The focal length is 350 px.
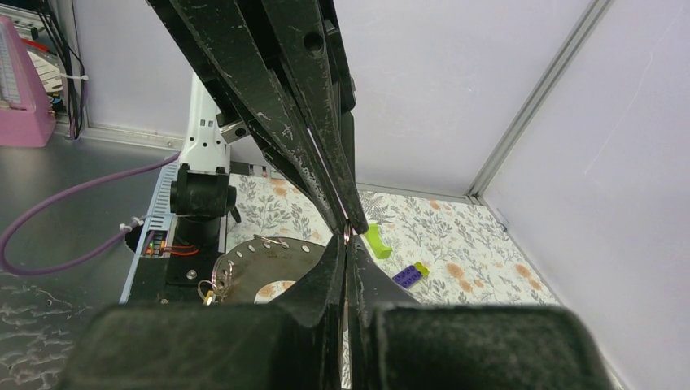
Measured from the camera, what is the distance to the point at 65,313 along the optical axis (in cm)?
43.2

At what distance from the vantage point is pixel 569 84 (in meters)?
0.84

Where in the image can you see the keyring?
(259,258)

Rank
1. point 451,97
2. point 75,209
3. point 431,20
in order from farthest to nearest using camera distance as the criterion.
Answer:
point 451,97
point 431,20
point 75,209

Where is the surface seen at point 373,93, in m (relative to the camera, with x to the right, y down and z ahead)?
(0.060, -0.247, 0.826)

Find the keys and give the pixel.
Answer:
(213, 286)

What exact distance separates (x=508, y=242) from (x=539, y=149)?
0.25 metres

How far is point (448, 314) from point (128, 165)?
78.1 centimetres

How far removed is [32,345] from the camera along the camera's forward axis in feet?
1.29

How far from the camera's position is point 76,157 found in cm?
64.5

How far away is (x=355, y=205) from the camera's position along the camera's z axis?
0.492 ft

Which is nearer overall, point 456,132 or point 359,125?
point 359,125

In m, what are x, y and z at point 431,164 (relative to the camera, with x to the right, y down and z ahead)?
(0.237, -0.099, 1.004)

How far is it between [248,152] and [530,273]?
73.1cm

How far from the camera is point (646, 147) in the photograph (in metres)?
0.68

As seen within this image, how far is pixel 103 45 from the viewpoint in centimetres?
64.7

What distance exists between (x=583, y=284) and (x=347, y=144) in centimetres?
80.6

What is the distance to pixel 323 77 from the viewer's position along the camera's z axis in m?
0.14

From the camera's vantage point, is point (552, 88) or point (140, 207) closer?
point (140, 207)
